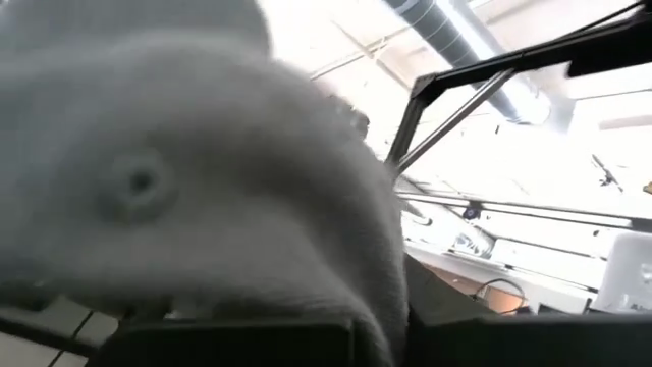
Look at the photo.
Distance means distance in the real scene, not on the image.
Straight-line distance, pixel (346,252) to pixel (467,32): 7.4 ft.
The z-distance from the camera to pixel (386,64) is 10.4 ft.
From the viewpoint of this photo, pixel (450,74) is 2.4 ft away.
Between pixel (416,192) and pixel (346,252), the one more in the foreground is pixel (346,252).
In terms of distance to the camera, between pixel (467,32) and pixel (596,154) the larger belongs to pixel (596,154).
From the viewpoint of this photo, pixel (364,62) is 10.6 ft away.
